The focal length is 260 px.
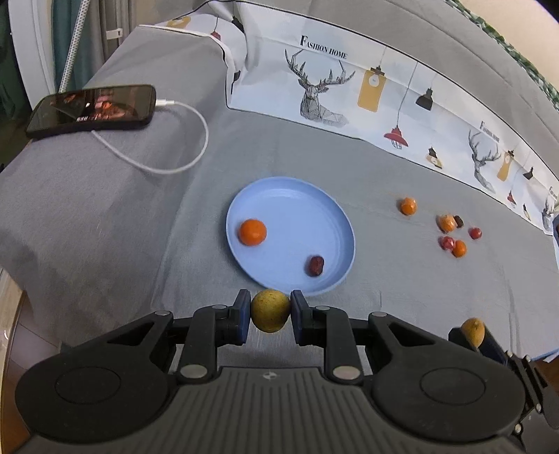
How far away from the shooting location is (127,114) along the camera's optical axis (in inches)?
9.01

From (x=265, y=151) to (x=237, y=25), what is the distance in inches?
13.55

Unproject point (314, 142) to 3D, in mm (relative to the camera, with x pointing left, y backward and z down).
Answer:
(-91, -536, -196)

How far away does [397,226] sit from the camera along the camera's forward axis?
46.9cm

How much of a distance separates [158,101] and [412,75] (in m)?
0.647

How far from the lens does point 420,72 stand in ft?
1.716

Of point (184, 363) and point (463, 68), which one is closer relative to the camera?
point (184, 363)

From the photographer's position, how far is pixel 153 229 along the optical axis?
283 millimetres

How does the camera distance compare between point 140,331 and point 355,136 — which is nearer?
point 140,331

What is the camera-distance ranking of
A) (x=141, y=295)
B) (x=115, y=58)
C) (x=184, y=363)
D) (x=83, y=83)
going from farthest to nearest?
(x=83, y=83), (x=115, y=58), (x=141, y=295), (x=184, y=363)

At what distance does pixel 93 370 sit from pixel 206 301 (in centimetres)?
28.0

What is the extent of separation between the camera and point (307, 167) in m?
0.491

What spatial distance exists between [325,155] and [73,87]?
2.532ft

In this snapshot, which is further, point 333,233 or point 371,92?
point 371,92

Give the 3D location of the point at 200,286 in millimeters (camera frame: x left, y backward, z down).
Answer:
(96, -331, 72)

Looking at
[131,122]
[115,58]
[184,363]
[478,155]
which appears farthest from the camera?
[478,155]

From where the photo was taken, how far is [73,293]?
0.551ft

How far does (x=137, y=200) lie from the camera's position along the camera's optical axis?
24.5 cm

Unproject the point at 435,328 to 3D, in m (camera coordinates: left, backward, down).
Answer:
(-0.290, -0.372, 0.170)

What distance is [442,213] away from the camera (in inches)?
20.80

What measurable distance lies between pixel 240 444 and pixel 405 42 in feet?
2.566

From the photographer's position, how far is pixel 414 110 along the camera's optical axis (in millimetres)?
601

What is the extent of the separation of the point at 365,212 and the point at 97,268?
437 mm
